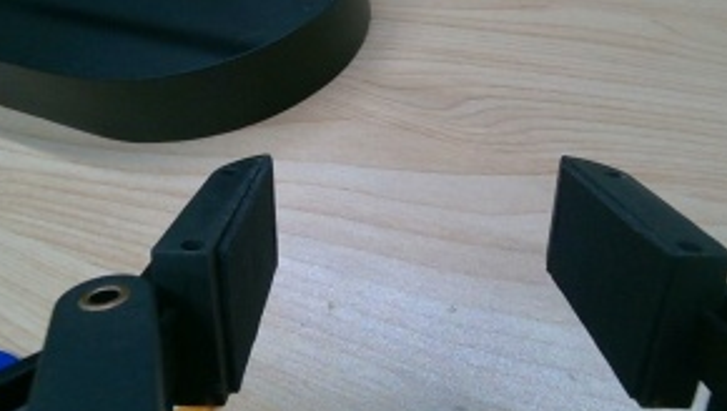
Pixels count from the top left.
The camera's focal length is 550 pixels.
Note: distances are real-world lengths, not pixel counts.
* **dist point <615, 21> to point <432, 397>:** 7.1 inches
* **Euclidean distance point <81, 256> to point <179, 309>:** 4.7 inches
* **distance point <585, 28> to point <470, 56>:** 2.1 inches
* **range to point <615, 21>:** 8.9 inches
* **point <585, 28> distance from lens:** 8.8 inches
* **point <81, 256> depth from viewpoint:** 6.8 inches
* **point <179, 309> z distance from camera:** 2.9 inches
* **point <271, 28> distance from viewpoint:** 9.6 inches
